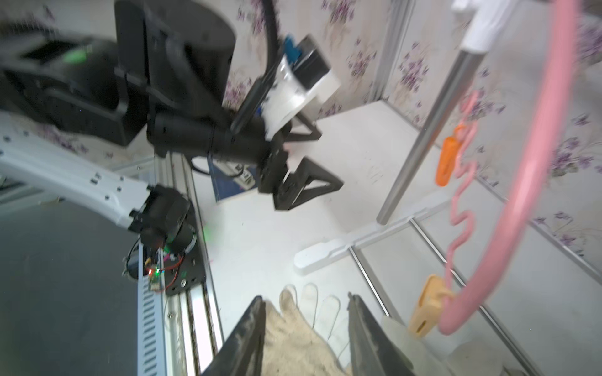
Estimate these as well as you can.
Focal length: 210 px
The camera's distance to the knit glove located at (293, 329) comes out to 15 in.
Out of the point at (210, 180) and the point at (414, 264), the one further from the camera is the point at (210, 180).
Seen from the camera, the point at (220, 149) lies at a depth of 9 in.
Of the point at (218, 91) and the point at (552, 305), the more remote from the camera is the point at (552, 305).
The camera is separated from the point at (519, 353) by 14 in.
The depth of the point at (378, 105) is 32 in.
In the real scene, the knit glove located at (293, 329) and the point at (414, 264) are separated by 11 in, point to point.
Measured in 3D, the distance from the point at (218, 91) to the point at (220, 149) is 2 in.
